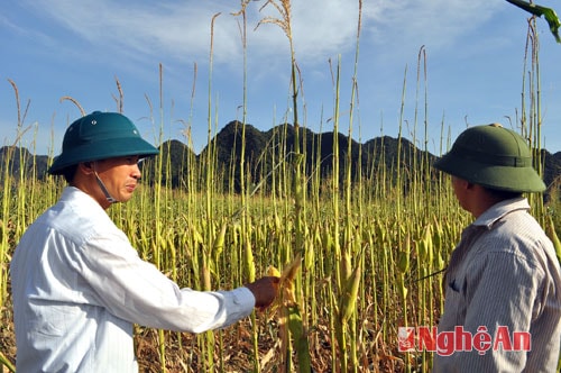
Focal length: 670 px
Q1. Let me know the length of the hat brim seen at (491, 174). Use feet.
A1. 1.0

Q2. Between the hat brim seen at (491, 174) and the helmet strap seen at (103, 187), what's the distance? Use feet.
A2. 3.4

